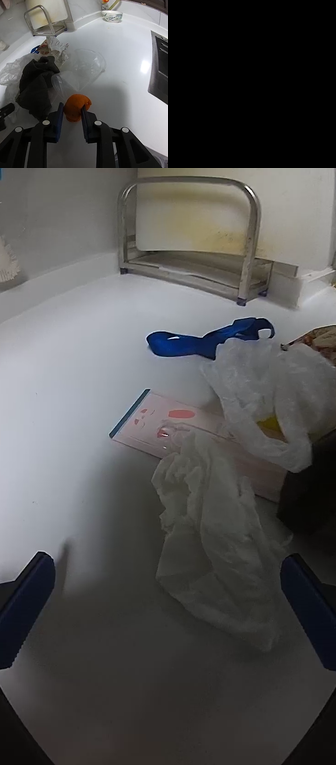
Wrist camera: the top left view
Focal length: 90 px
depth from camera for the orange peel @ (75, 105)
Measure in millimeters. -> 107 mm.
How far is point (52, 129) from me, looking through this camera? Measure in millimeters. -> 69 mm.
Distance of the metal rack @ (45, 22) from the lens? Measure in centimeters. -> 29.7 cm.
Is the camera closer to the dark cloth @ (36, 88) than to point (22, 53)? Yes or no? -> Yes.
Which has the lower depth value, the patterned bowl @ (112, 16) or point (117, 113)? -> Point (117, 113).
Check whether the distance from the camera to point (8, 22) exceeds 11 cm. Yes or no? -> Yes.
